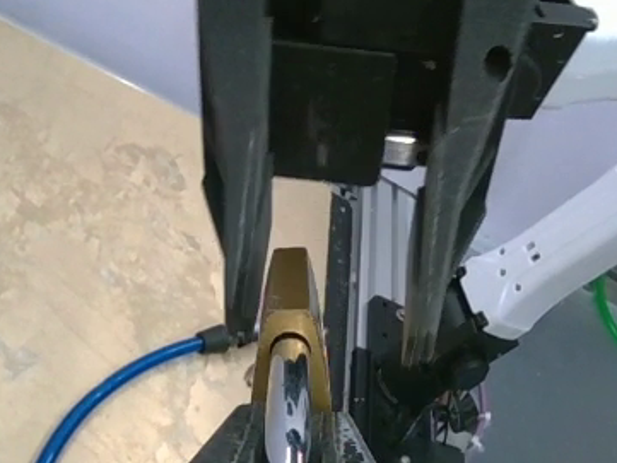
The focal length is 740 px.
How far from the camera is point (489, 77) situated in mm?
202

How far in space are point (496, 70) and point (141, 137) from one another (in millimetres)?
581

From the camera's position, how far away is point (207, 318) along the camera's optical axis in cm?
64.2

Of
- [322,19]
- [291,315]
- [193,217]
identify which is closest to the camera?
[291,315]

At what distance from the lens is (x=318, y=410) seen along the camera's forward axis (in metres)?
0.13

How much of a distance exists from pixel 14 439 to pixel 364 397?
1.014 ft

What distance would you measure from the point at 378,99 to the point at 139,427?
38.8 centimetres

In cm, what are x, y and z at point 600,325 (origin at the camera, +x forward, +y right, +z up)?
(97.7, 39.6, -12.7)

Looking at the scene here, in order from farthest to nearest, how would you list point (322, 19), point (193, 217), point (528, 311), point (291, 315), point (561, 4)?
point (193, 217) → point (528, 311) → point (561, 4) → point (322, 19) → point (291, 315)

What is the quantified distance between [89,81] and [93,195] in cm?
14.9

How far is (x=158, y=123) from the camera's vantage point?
2.516 feet

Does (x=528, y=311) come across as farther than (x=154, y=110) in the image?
No

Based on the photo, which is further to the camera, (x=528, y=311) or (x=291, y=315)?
(x=528, y=311)

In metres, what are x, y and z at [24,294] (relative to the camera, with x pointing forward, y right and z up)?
(0.564, -0.215, -0.049)

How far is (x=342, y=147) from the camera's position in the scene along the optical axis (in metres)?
0.25

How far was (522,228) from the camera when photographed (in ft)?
3.08

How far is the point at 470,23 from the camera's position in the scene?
199 millimetres

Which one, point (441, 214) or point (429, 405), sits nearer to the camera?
point (441, 214)

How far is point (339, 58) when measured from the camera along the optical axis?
23.2 centimetres

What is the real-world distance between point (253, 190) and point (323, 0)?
0.214 feet

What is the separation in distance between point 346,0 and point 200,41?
0.164ft

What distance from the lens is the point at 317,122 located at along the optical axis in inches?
9.69

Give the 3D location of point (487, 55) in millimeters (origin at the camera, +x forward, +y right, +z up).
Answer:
(202, 49, 47)
